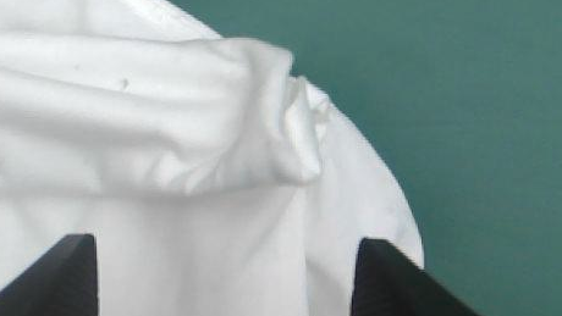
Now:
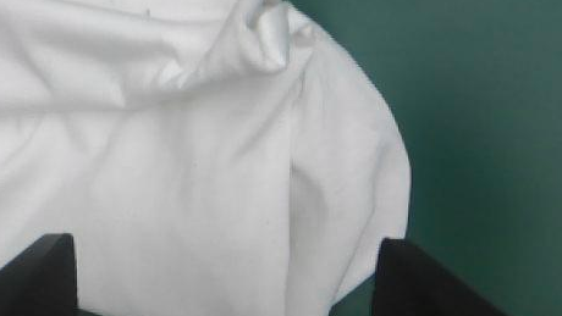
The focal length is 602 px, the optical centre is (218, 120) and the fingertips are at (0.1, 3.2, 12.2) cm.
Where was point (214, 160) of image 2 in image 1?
[221, 264]
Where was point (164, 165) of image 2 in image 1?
[154, 264]
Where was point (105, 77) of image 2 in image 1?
[78, 164]
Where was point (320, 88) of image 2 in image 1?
[334, 171]
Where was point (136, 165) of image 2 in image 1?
[116, 263]
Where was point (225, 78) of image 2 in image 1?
[247, 185]
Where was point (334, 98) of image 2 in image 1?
[347, 181]
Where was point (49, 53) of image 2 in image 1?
[2, 134]
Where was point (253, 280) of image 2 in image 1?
out of view
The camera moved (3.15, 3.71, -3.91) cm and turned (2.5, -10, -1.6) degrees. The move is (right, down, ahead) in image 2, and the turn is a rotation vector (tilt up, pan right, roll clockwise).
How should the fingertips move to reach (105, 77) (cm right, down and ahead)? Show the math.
Match in image 1: (78, 164)
Lens distortion: small
Corrected for the turn = (78, 164) rotated by (-2.5, 10, 1.6) degrees = (184, 187)
Disparity in y = 187 − 77 = 110 px
Pixels from centre = 187 − 120 = 67 px
Depth = (focal length × move down − pixels from centre × move ahead) ÷ disparity = (602 × 3.71 − 67 × (-3.91)) ÷ 110 = (2233.42 − (-261.97)) ÷ 110 = 2495.39 ÷ 110 = 22.7 cm
Right of the camera = (x − centre x) × depth ÷ focal length = (105 − 218) × 22.7 ÷ 602 = -4.3 cm
Down from the camera = (y − centre y) × depth ÷ focal length = (77 − 120) × 22.7 ÷ 602 = -1.6 cm
Offset = (right, down, depth) − fingertips = (-4.3, -1.6, 22.7) − (0.1, 3.2, 12.2) = (-4.4, -4.8, 10.5) cm
Would closing now pinch that exact spot? no
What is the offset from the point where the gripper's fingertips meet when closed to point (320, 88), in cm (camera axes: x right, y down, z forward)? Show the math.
Match in image 1: (334, 171)
Lens distortion: small
Corrected for the turn = (334, 171) rotated by (-2.5, 10, 1.6) degrees = (447, 206)
Disparity in x = 447 − 320 = 127 px
Pixels from centre = 447 − 218 = 229 px
Depth = (focal length × move right − pixels from centre × move ahead) ÷ disparity = (602 × 3.15 − 229 × (-3.91)) ÷ 127 = (1896.3 − (-895.39)) ÷ 127 = 2791.69 ÷ 127 = 22.0 cm
Right of the camera = (x − centre x) × depth ÷ focal length = (320 − 218) × 22.0 ÷ 602 = 3.7 cm
Down from the camera = (y − centre y) × depth ÷ focal length = (88 − 120) × 22.0 ÷ 602 = -1.2 cm
Offset = (right, down, depth) − fingertips = (3.7, -1.2, 22.0) − (0.1, 3.2, 12.2) = (3.6, -4.4, 9.8) cm
Would closing now pinch that exact spot? no
